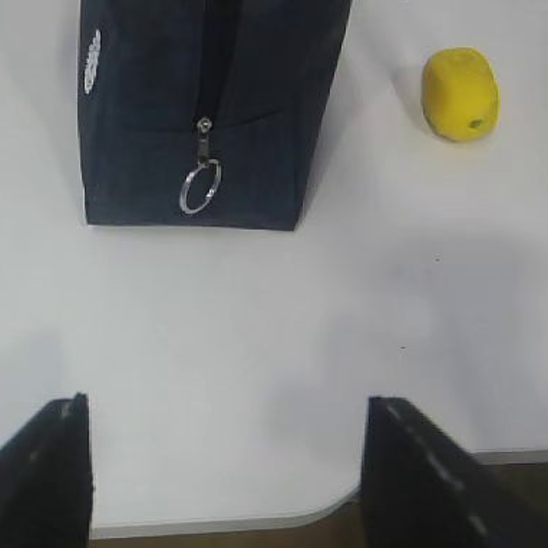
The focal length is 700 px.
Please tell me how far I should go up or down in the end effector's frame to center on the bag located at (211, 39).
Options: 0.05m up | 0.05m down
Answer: 0.05m up
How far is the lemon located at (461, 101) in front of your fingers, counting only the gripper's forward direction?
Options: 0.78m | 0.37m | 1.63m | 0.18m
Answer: 0.37m
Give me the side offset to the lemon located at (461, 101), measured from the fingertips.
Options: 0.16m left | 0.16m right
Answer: 0.16m right
